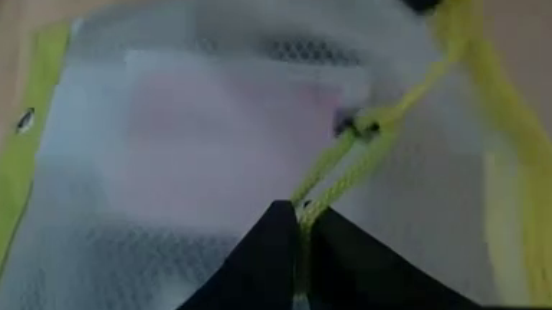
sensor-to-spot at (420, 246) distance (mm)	162
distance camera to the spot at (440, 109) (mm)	176
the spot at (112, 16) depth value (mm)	219
